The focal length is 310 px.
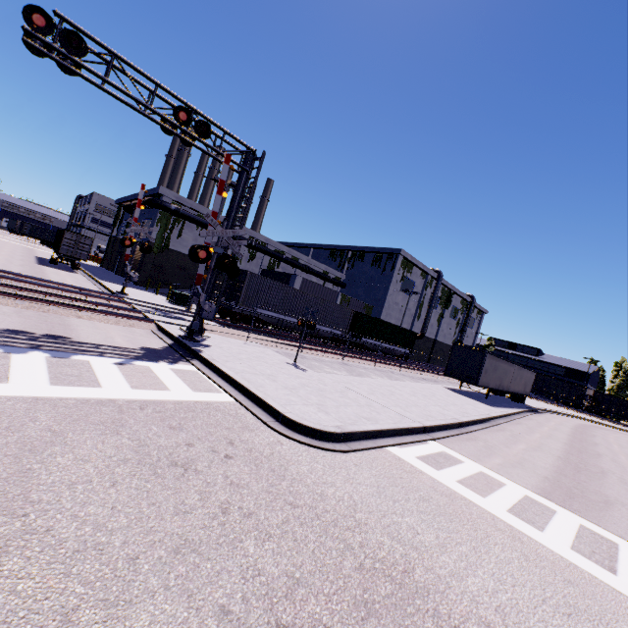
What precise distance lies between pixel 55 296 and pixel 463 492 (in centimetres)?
1657

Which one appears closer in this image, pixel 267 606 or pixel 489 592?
pixel 267 606

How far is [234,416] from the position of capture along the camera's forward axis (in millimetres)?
7031

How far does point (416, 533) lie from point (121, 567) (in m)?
3.93

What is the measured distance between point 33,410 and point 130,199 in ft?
146

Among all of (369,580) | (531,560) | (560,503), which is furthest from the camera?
(560,503)

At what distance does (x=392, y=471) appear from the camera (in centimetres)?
668

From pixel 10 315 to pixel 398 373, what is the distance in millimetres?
24409

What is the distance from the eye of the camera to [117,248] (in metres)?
45.1

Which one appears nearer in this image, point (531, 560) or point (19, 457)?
point (19, 457)

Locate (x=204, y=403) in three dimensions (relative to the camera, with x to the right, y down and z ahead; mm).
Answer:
(-2526, 2073, 7250)

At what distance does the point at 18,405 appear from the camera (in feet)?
16.0

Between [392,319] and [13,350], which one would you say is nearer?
[13,350]

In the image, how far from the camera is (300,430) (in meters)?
7.08

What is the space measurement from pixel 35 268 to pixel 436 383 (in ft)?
114

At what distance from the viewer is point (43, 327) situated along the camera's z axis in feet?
30.7

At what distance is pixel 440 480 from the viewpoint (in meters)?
6.99

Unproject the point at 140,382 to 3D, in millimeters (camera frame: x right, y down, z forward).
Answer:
(-4068, 1602, 7375)

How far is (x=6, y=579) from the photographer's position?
246 cm

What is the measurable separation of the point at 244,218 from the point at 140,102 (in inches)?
215

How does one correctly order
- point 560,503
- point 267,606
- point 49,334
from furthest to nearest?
point 49,334, point 560,503, point 267,606

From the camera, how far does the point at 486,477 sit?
8.09m

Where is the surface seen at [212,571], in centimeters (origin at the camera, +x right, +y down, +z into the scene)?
(-99, 252, 307)
